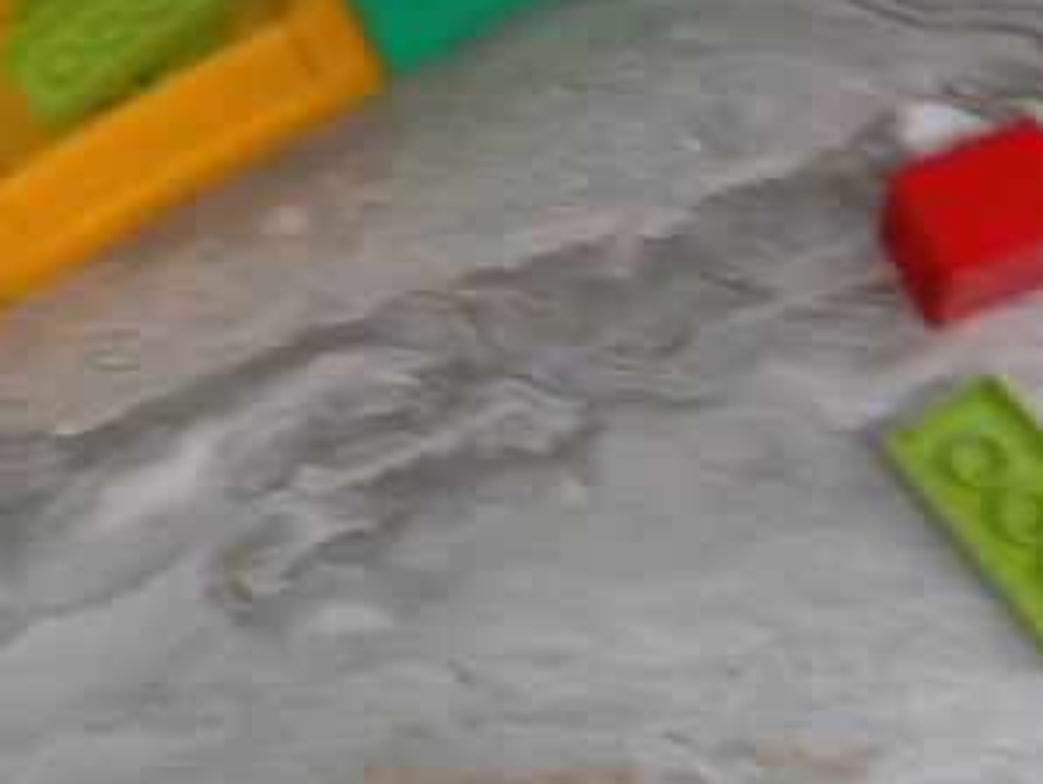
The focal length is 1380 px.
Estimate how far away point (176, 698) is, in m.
0.335
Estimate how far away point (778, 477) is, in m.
0.333
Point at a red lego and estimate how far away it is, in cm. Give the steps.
Pixel: (992, 218)
Opposite edges: (965, 145), (1021, 295)
Apparent size = √((1021 - 965)² + (295 - 145)²) = 160 px
Physical size ≈ 3.9 cm
Distance from the camera = focal length · physical size / apparent size = 1380 · 3.9 / 160 = 33.6 cm
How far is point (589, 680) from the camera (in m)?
0.319
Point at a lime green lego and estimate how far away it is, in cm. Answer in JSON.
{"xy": [985, 463], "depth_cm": 31.7}
